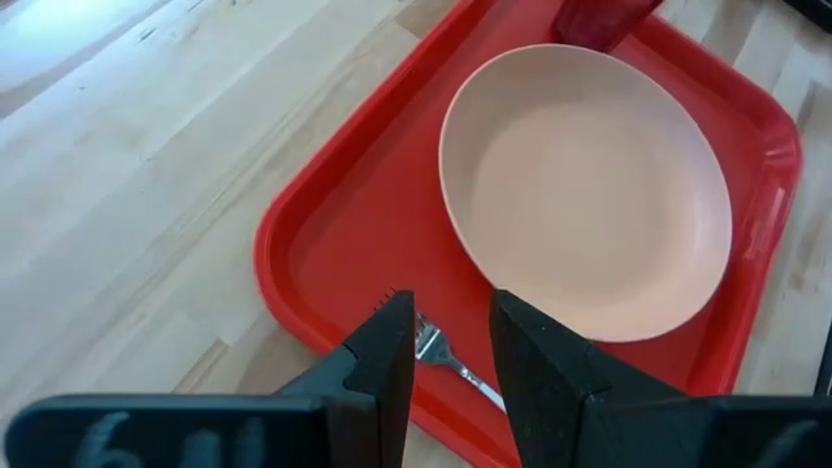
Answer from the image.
Which way, up or down in its own camera frame, should the end effector shift to point directly at the handle at (593, 21)? -> up
Which direction and how far sideways to align the fingertips with the handle at (593, 21) (metres)? Round it. -> 0.15 right
Robot, how far forward along the tool axis is the fork from your fingertips (metres)? Round it. -> 0.15
How far in front of the end effector tip, along its axis, is the handle at (593, 21) (metres)? Round it. -> 0.32
